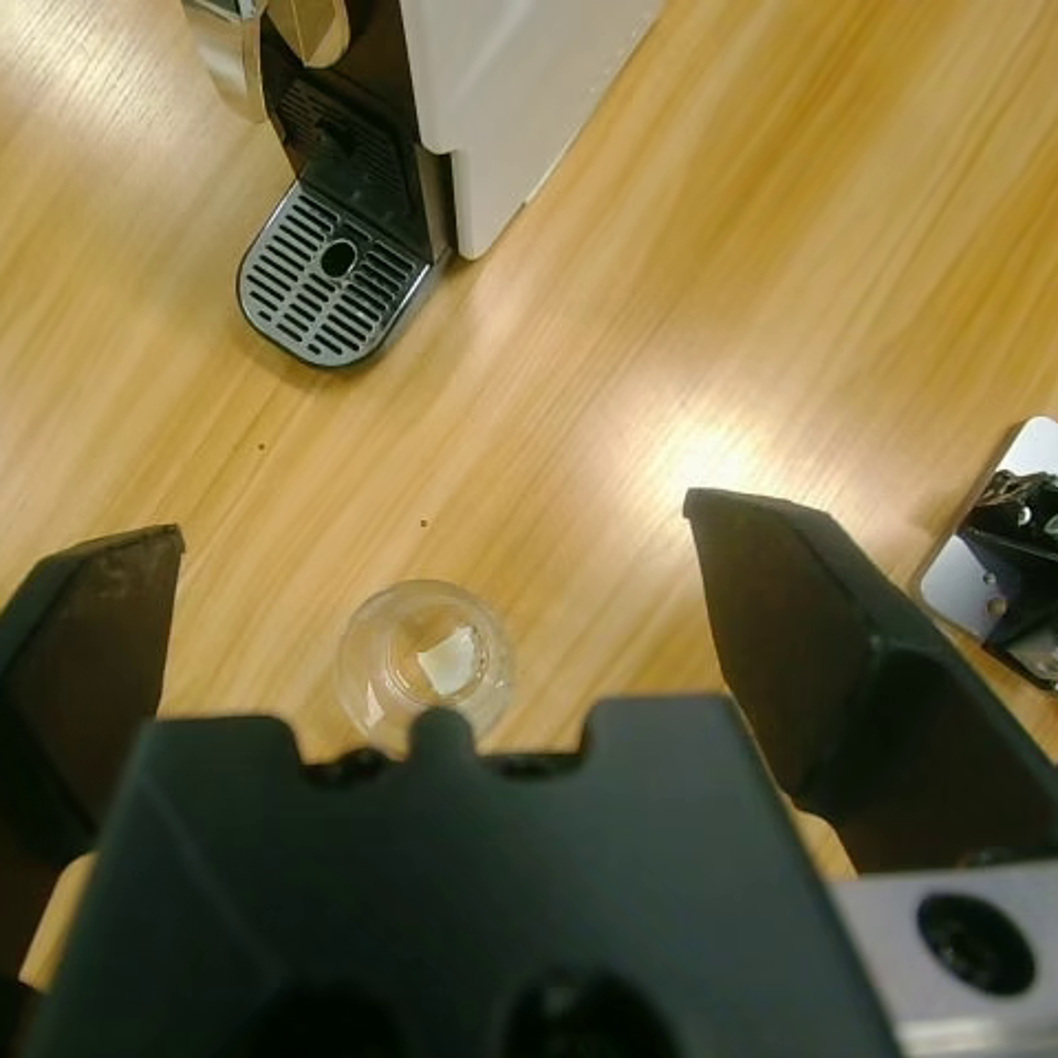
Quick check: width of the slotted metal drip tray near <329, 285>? 8.3 centimeters
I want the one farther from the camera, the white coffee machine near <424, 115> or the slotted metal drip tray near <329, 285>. the slotted metal drip tray
